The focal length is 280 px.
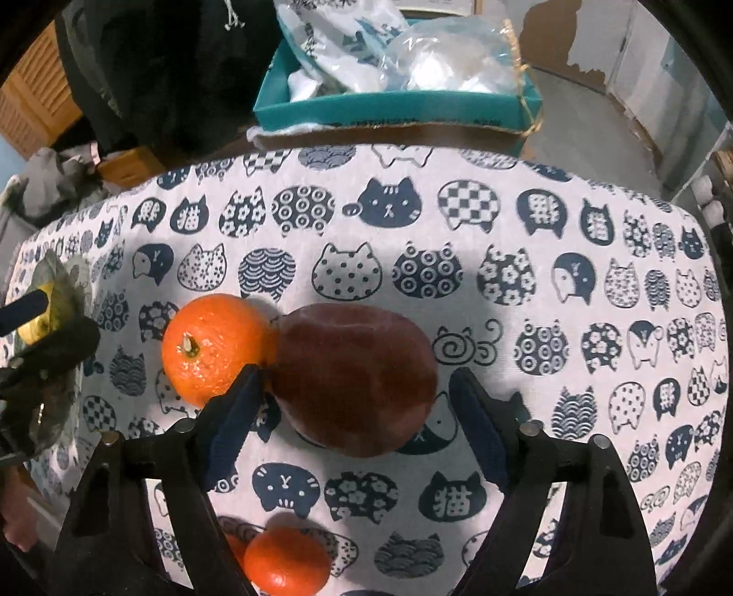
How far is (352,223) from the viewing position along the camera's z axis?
0.17 meters

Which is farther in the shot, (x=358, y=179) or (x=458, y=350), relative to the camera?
(x=358, y=179)

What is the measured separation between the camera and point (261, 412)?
15.1 cm

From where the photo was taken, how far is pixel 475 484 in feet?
0.41

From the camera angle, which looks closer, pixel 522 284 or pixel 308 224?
pixel 522 284

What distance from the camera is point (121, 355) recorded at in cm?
15.5

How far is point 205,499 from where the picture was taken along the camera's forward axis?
1.86 inches

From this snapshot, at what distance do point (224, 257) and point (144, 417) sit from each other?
131 mm

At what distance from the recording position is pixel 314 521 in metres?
0.12

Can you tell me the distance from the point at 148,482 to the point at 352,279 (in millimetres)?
210

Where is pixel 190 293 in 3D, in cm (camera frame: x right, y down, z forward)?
(-11.4, -0.2, 17.3)

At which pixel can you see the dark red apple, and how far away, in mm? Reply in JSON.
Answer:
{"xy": [353, 378], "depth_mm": 93}

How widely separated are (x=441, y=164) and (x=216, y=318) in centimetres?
16.0

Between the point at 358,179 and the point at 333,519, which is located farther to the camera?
the point at 358,179

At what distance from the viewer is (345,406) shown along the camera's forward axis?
0.09 m

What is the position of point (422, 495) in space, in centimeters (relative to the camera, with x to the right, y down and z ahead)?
(3.8, 11.1, 12.6)

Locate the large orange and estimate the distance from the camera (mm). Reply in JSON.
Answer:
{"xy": [213, 349], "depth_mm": 112}

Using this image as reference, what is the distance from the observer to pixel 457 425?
138mm

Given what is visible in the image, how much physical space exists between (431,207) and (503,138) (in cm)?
23.4
